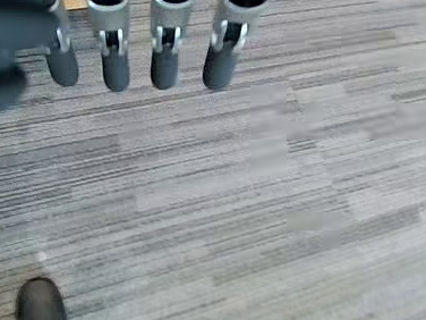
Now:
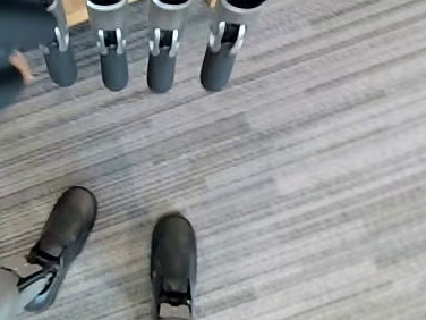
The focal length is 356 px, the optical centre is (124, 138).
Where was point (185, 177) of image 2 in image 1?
[53, 186]
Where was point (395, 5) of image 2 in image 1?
[247, 66]
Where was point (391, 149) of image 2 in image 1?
[233, 181]
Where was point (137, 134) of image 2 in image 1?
[11, 140]
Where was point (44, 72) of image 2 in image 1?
out of view
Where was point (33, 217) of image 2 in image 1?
out of view
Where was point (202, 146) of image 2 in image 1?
[74, 159]
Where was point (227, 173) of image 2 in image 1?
[93, 185]
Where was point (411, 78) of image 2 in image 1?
[254, 126]
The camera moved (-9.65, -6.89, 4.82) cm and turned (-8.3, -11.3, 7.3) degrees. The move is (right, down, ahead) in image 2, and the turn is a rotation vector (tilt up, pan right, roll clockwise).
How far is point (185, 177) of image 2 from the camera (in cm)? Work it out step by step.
Same point in image 1: (53, 186)
Lens distortion: small
With the camera's turn undone = (53, 186) rotated by (8.3, 11.3, -7.3) degrees = (128, 138)
Shift in x = 128 − 185 = -57 px
Pixels from centre = 128 − 124 = 4 px
Depth = (focal length × move right − pixels from centre × move ahead) / shift = (356 × (-9.65) − 4 × 4.82) / (-57) = (-3435.4 − 19.28) / (-57) = -3454.68 / (-57) = 60.6 cm
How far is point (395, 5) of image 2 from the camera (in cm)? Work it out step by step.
Same point in image 1: (247, 66)
Lens distortion: small
With the camera's turn undone = (247, 66) rotated by (8.3, 11.3, -7.3) degrees = (325, -22)
Shift in x = 325 − 395 = -70 px
Pixels from centre = 325 − 124 = 201 px
Depth = (focal length × move right − pixels from centre × move ahead) / shift = (356 × (-9.65) − 201 × 4.82) / (-70) = (-3435.4 − 968.82) / (-70) = -4404.22 / (-70) = 62.9 cm
